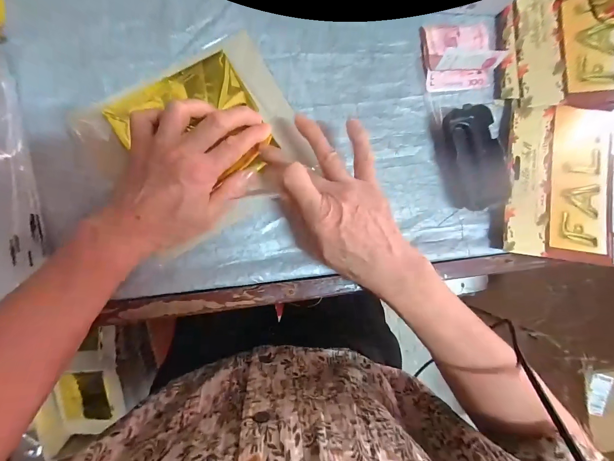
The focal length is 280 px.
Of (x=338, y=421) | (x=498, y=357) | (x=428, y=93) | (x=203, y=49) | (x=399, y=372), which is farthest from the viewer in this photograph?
(x=399, y=372)

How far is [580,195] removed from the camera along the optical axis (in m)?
0.33

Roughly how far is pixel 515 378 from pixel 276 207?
0.27 metres

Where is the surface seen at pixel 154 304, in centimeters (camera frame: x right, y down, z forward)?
(-14.3, 6.9, 26.7)

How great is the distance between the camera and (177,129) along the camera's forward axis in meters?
0.26

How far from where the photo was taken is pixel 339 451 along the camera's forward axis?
0.20 metres

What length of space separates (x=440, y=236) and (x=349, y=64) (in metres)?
0.22

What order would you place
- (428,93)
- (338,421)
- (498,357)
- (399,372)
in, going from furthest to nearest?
(399,372) > (428,93) > (498,357) > (338,421)

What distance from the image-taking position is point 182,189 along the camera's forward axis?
246 millimetres

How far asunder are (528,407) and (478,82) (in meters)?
0.34

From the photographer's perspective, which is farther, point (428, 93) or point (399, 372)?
point (399, 372)

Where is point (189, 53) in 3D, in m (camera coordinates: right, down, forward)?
(-0.120, -0.181, 0.290)

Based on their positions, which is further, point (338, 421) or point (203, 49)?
point (203, 49)

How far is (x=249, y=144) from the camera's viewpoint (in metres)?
0.28

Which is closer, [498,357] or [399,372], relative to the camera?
[498,357]

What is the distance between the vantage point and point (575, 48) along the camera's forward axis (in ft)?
1.07

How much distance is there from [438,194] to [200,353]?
1.967 feet

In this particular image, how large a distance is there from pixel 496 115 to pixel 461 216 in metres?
0.13

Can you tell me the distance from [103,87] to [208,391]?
0.31 m

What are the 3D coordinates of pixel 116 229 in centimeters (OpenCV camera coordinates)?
(-15.6, -0.1, 23.3)

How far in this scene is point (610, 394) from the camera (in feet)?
2.93

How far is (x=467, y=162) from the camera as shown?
32.8cm

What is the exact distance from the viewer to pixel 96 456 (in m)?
0.22
